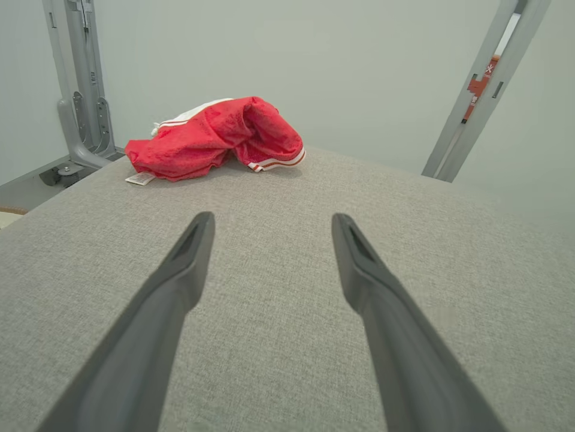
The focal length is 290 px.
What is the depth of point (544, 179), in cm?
66.8
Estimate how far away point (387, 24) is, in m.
0.62
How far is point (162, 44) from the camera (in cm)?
77.6
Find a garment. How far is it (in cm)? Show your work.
Position in the image: (232, 126)
Endpoints: (125, 148), (294, 129)
Apparent size = √((294 - 125)² + (148 - 129)²) = 170 px
Real size ≈ 19.3 cm
Distance from the camera = focal length × real size / apparent size = 290 × 19.3 / 170 = 32.9 cm
